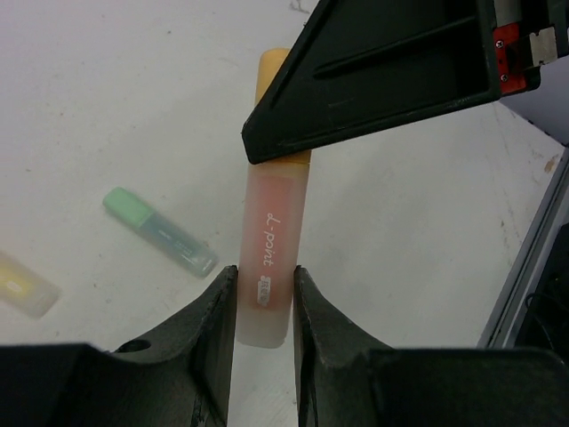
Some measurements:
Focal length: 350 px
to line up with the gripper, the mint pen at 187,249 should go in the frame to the right.
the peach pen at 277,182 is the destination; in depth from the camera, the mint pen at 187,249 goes closer
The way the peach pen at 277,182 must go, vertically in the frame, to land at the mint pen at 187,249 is down.
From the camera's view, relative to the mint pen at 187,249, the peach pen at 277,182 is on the right.
